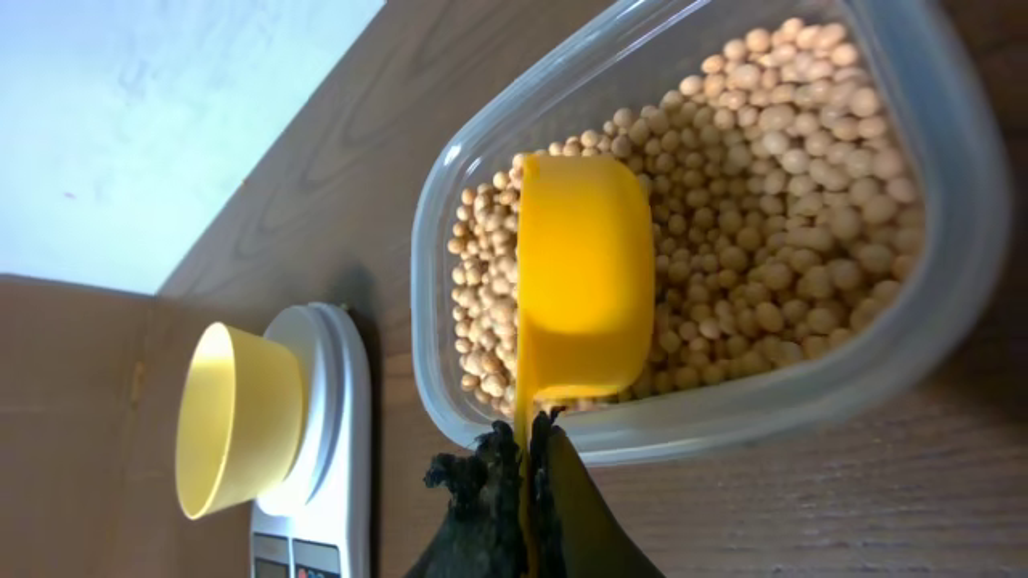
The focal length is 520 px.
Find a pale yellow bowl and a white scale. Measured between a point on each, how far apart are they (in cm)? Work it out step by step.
Pale yellow bowl: pixel (241, 415), depth ≈ 28.9 cm
White scale: pixel (312, 514), depth ≈ 32.6 cm
Gap in the image plane ≈ 7.6 cm
Depth gap = 32.6 - 28.9 = 3.7 cm
Distance = √(gap in the image plane² + depth gap²) = √(7.6² + 3.7²) = 8.5 cm
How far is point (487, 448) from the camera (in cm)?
8.8
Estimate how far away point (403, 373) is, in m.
0.32
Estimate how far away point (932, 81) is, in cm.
9.0
